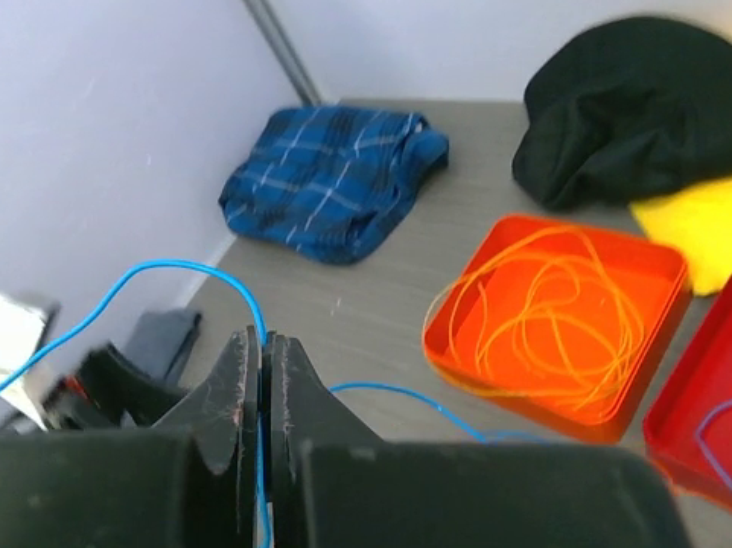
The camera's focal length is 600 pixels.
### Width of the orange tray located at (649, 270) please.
19.1 cm

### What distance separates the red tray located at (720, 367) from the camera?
49.3 cm

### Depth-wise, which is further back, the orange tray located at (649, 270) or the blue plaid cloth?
the blue plaid cloth

